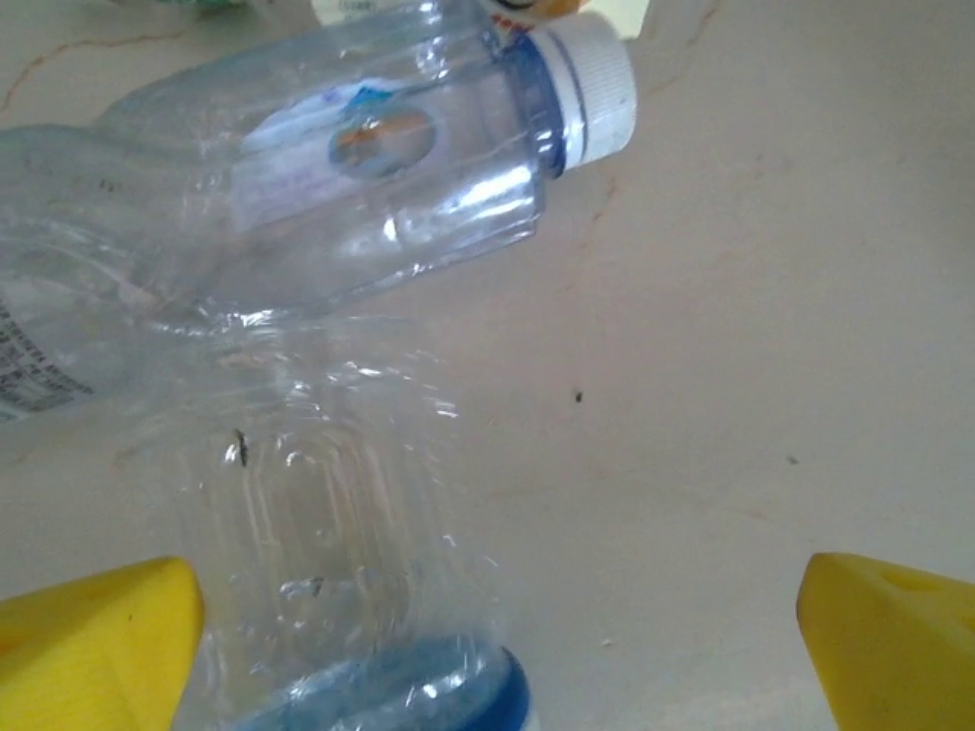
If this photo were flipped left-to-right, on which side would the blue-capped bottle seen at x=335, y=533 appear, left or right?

right

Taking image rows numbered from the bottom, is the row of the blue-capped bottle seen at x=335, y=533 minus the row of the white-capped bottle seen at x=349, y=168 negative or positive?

negative

